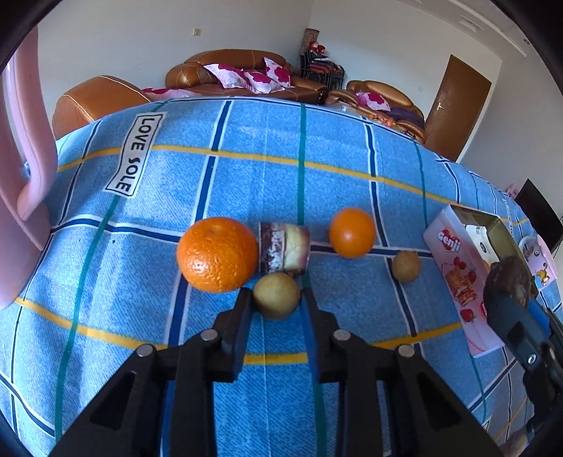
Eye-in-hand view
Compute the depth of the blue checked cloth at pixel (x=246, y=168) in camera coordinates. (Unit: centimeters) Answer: ~17.6 cm
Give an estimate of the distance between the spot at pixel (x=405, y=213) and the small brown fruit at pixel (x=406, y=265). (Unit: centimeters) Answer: ~8.8 cm
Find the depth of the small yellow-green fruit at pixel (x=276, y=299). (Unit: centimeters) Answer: ~10.6 cm
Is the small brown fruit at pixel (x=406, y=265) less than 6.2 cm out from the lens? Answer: No
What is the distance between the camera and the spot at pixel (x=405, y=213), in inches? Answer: ~8.0 in
